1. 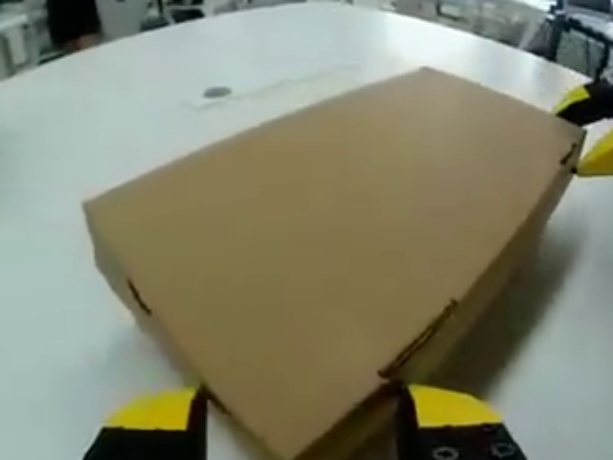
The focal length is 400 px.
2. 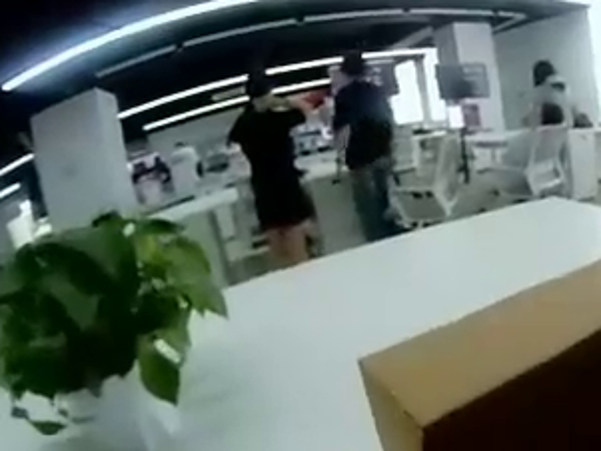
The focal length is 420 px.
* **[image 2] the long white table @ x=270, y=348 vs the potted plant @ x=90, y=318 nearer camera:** potted plant
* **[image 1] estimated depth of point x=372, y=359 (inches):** 4
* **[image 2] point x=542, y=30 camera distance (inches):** 203
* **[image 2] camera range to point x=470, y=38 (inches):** 229
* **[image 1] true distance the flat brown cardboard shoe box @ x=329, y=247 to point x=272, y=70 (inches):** 20
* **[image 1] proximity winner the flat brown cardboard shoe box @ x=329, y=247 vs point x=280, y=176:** flat brown cardboard shoe box @ x=329, y=247
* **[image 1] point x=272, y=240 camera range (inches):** 6
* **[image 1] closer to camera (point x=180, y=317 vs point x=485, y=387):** point x=180, y=317
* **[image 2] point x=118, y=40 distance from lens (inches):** 167
